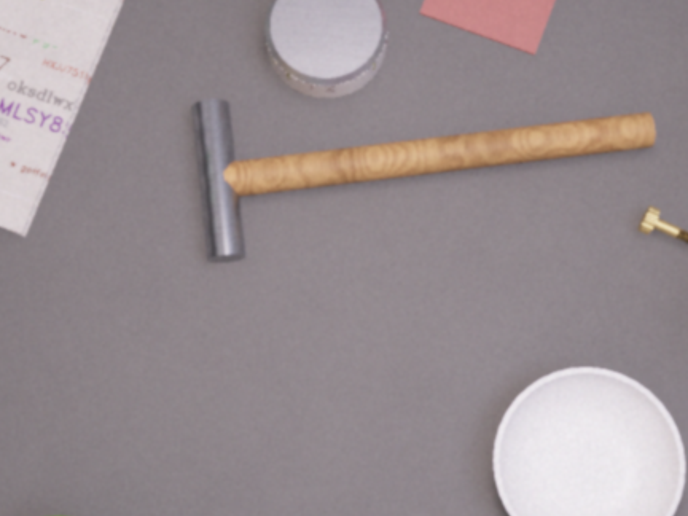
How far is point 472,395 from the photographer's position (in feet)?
2.569

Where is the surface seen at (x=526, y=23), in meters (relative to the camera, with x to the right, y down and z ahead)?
(0.131, -0.169, 0.835)

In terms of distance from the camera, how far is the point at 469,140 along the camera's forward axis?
0.793 metres

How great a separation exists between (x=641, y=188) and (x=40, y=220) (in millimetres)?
420

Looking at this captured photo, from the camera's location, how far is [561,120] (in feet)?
2.698

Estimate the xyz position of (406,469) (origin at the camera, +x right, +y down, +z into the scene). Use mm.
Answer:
(42, 141, 773)

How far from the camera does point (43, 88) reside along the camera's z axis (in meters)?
0.817

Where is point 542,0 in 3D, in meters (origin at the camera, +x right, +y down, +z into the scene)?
(0.143, -0.185, 0.838)

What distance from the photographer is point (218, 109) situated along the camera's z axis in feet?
2.618

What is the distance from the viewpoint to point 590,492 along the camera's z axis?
2.514 feet

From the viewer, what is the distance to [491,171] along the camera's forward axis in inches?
32.08

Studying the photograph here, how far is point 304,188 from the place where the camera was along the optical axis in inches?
31.58

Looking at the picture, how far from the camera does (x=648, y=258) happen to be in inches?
31.58
